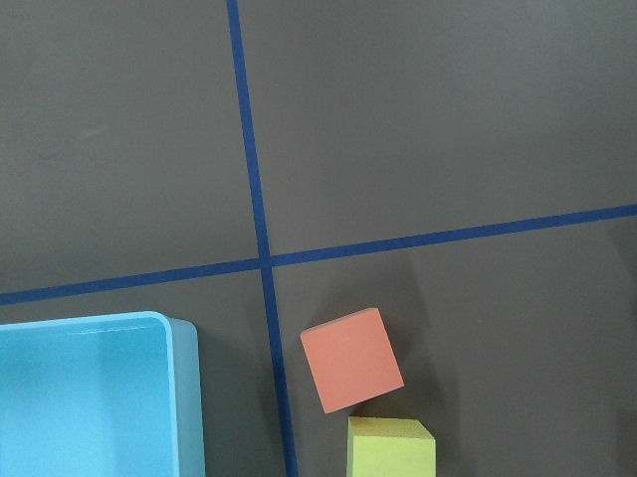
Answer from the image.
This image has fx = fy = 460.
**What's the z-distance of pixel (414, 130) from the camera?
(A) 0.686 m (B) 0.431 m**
(B) 0.431 m

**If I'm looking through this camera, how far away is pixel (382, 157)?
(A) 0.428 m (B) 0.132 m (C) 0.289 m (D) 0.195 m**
(A) 0.428 m

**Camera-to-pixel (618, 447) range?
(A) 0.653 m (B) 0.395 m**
(B) 0.395 m

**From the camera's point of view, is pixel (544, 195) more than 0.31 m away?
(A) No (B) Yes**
(B) Yes

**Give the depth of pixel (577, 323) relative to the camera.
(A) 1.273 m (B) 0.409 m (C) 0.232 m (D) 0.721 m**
(B) 0.409 m

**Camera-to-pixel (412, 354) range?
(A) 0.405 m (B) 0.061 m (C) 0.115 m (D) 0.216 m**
(A) 0.405 m

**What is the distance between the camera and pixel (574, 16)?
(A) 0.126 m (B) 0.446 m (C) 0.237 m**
(B) 0.446 m

